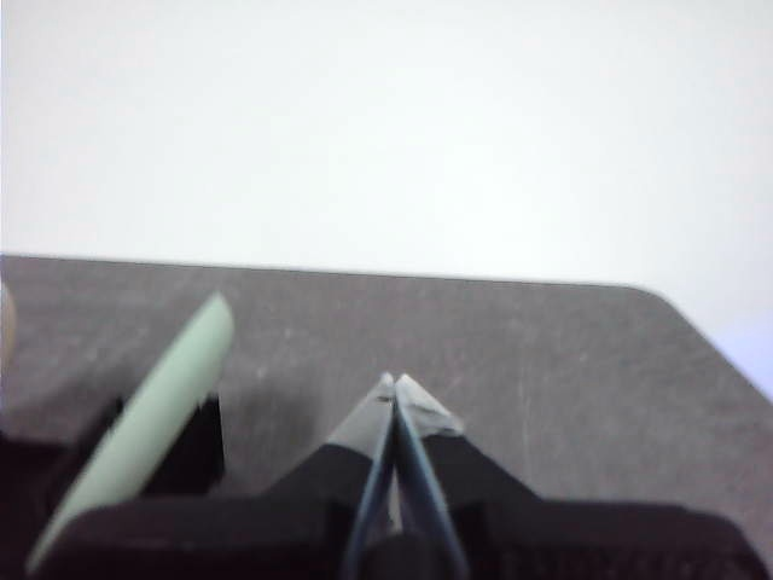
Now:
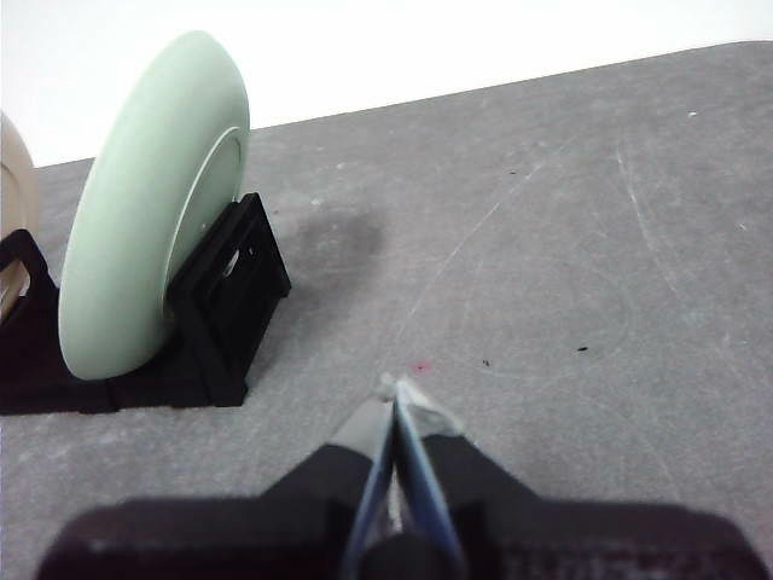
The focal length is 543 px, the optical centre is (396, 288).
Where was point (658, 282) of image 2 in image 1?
hidden
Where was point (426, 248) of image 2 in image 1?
hidden
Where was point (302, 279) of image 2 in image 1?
[236, 468]
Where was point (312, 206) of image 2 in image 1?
[257, 377]
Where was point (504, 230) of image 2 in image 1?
hidden
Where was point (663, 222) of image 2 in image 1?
[544, 473]
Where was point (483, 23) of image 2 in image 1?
[433, 228]
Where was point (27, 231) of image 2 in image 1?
out of view
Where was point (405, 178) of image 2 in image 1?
[344, 365]
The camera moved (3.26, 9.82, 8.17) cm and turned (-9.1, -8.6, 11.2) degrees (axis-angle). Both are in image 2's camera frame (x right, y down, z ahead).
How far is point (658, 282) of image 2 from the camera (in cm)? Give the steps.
Match in image 1: hidden, so can't triangulate
Depth by eye ≈ 33.4 cm
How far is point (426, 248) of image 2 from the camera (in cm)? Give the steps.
Match in image 1: hidden, so can't triangulate
Depth by eye ≈ 41.6 cm
